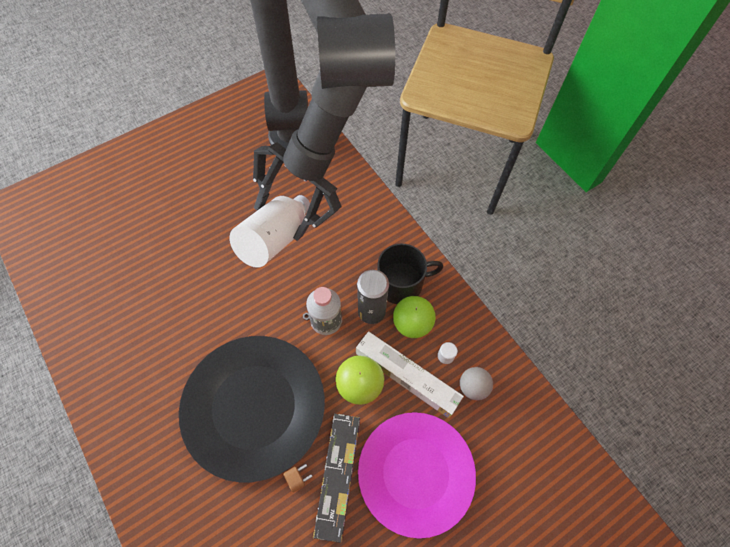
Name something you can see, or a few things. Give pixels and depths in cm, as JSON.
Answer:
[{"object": "box", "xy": [410, 375], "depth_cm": 90.8}, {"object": "ball", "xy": [476, 383], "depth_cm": 88.5}]

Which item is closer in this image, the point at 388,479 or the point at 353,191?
the point at 388,479

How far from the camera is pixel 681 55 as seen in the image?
1.492m

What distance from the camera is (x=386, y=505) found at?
843 millimetres

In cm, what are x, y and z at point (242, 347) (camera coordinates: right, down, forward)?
(-22.3, 13.5, 95.2)

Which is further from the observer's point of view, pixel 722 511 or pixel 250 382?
pixel 722 511

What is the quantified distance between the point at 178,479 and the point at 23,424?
1148mm

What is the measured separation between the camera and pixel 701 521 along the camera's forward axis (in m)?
1.578

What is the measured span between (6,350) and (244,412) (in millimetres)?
1349

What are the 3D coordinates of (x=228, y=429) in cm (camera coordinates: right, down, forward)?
(-23.5, 26.9, 89.9)

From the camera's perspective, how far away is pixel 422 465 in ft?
2.873

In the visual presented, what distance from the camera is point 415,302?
93.4 cm

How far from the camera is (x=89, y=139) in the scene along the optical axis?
219.2cm

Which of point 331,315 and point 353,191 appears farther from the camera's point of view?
point 353,191

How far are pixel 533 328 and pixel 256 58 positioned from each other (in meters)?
1.714

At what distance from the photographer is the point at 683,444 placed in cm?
167.5

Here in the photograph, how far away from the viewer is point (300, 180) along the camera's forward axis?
1131 millimetres

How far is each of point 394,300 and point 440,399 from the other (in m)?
0.206
